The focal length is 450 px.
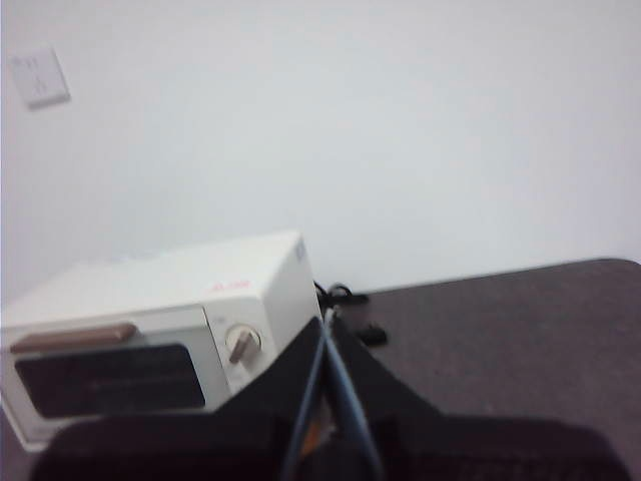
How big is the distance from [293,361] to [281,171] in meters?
0.740

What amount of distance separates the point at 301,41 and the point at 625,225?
2.114ft

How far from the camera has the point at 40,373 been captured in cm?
52.9

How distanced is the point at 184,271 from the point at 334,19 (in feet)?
1.546

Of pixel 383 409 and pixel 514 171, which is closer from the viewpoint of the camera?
pixel 383 409

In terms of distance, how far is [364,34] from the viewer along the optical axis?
73.8 cm

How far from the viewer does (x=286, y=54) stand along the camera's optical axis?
75.7 cm

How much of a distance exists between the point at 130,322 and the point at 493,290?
58.5 centimetres

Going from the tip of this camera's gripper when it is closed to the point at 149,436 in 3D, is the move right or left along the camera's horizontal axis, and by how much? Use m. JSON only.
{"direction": "left", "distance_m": 0.021}

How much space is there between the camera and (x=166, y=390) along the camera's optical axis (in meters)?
0.512

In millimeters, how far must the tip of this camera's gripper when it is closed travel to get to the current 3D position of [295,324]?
422

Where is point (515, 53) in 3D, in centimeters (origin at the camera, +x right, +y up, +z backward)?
(30.0, 29.8, -73.0)

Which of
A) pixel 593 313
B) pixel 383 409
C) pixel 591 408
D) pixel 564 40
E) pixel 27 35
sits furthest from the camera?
pixel 27 35

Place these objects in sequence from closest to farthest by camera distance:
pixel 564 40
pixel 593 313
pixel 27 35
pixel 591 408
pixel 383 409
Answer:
pixel 383 409 < pixel 591 408 < pixel 593 313 < pixel 564 40 < pixel 27 35

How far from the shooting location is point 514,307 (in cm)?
71.9

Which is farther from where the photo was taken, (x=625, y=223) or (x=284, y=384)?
(x=625, y=223)

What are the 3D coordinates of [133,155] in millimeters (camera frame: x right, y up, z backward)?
(-358, 153, -833)

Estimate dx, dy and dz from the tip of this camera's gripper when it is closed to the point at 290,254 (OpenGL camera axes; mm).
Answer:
(-48, 7, -440)

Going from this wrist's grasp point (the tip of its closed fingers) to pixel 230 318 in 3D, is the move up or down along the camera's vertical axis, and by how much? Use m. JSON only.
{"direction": "down", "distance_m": 0.055}

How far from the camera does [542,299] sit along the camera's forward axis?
0.725 meters

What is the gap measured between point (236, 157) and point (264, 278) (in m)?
0.394

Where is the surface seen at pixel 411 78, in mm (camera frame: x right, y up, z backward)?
(137, 267, -753)

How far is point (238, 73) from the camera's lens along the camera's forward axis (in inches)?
30.43

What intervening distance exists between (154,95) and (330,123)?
31.1cm

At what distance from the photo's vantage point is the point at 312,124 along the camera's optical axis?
2.589 feet

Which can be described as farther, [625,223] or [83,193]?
[83,193]

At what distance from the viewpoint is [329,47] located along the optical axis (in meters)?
0.748
